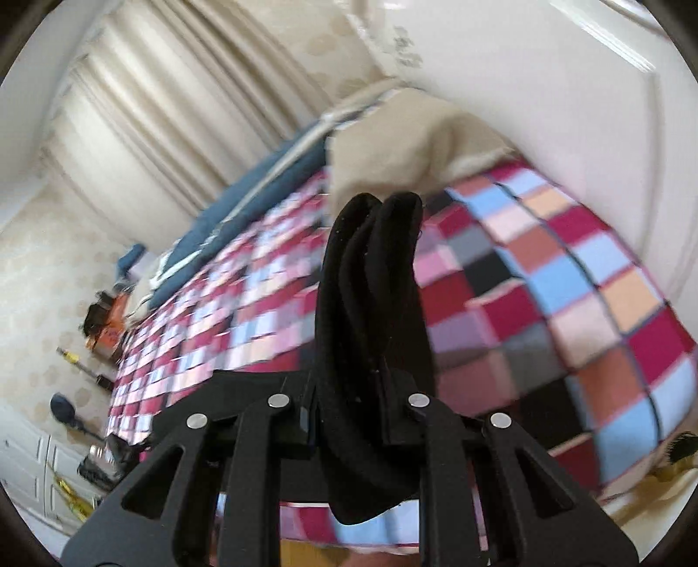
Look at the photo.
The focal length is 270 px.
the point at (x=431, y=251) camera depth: 0.38 m
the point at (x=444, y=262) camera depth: 0.35 m
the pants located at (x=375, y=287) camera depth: 0.10 m
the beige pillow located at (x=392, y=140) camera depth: 0.45 m
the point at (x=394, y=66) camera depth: 0.78 m
